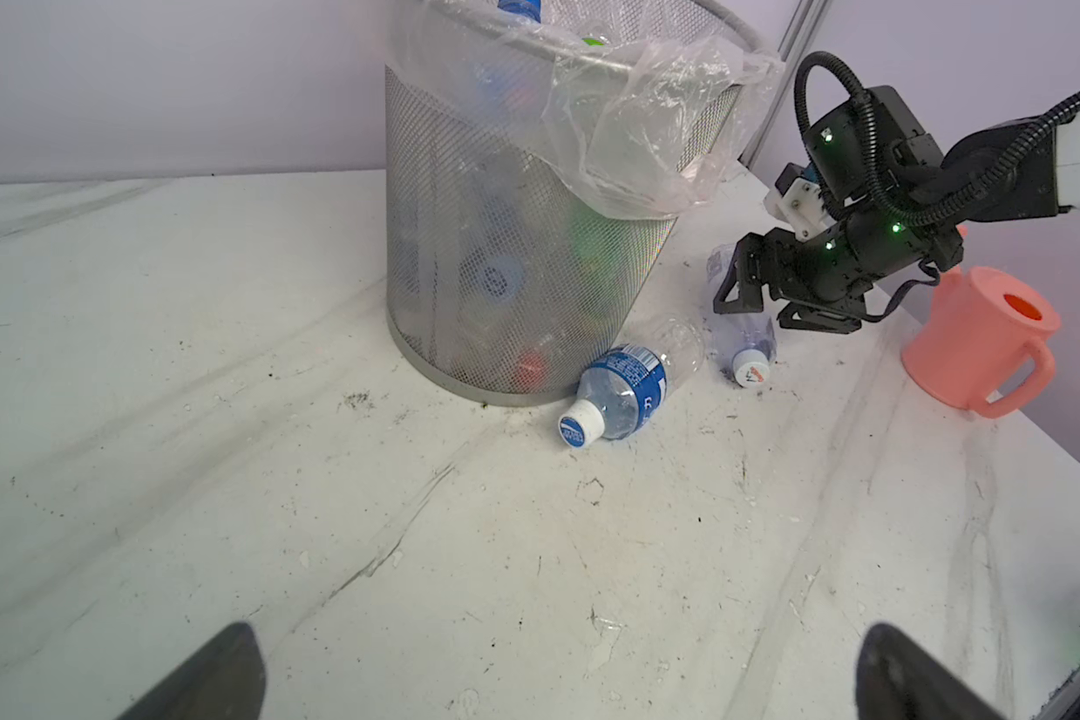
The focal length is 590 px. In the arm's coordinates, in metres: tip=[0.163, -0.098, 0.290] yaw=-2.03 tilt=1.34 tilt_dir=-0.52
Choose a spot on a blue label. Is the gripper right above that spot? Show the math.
Blue label: at (635, 363)
Where the gripper would land: below the image
Error right in the image ≈ 0.119 m
Error up in the image ≈ 0.304 m
Image right, in the arm's axes = (cos(yaw), sin(yaw)) = (cos(-2.03), sin(-2.03)) = (-0.443, -0.896)
Image up, in the arm's axes = (-sin(yaw), cos(yaw)) = (0.896, -0.443)
Move = error right * image right + error up * image up = 0.119 * (-0.443, -0.896) + 0.304 * (0.896, -0.443) = (0.220, -0.241) m
Target = tip + move = (0.163, -0.098) + (0.220, -0.241) = (0.383, -0.339) m
Length of the move = sqrt(0.220^2 + (-0.241)^2) = 0.326 m
Lined up (within 0.02 m)? 0.326 >= 0.02, so no
